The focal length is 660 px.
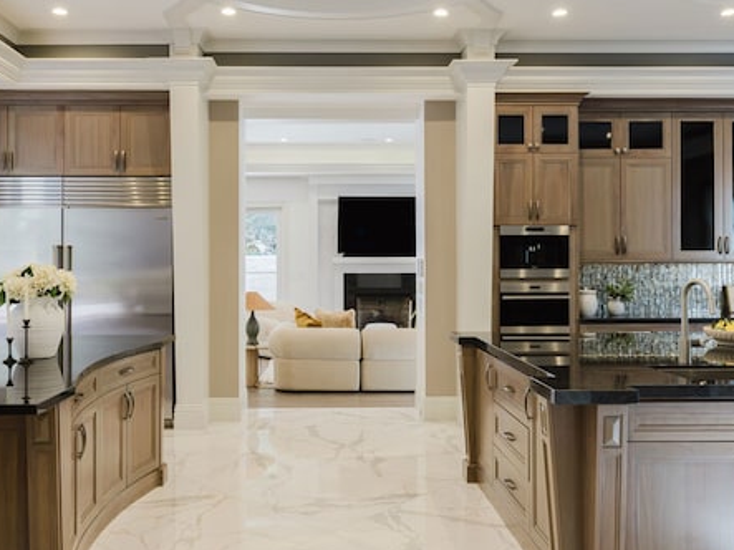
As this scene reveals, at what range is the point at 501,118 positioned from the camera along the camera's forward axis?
17.1ft

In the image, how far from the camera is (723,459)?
241cm

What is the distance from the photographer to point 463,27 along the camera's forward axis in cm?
493

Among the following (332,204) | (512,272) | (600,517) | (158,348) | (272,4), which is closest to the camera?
(600,517)

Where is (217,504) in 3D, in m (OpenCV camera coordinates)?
(-0.82, 1.25, 3.64)

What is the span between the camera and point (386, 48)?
525 centimetres

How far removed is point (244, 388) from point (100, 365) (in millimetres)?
2676

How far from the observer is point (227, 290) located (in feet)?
17.8

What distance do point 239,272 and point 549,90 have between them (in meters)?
2.86

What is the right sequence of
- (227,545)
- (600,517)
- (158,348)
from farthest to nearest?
1. (158,348)
2. (227,545)
3. (600,517)

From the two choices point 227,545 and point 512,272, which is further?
point 512,272

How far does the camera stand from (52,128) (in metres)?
5.15

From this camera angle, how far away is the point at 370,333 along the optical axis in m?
6.51

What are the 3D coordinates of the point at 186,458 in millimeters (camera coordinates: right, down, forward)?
(-1212, 1225, 4450)

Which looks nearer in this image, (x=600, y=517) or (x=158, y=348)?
(x=600, y=517)

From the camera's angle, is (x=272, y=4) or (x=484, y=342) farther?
(x=272, y=4)

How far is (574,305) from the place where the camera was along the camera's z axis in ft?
17.2

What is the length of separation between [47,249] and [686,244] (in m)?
5.15

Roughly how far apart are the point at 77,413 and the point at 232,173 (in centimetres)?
304

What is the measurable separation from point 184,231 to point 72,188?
99cm

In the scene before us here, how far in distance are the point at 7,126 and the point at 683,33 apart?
5.30 m

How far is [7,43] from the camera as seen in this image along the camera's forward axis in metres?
4.79

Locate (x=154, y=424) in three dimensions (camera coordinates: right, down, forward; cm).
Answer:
(-122, 86, 381)
